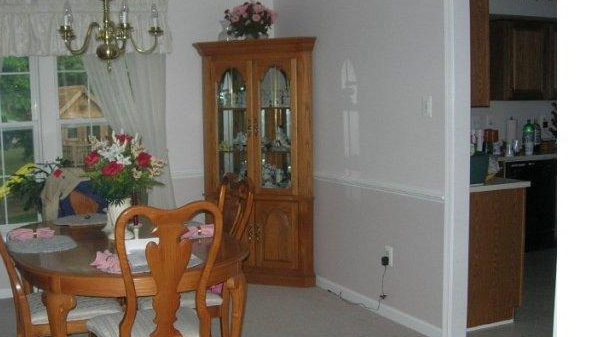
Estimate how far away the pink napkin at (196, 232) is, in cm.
329.1
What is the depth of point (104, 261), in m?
2.693
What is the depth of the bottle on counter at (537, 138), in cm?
617.2
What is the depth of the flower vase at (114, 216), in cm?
325.6
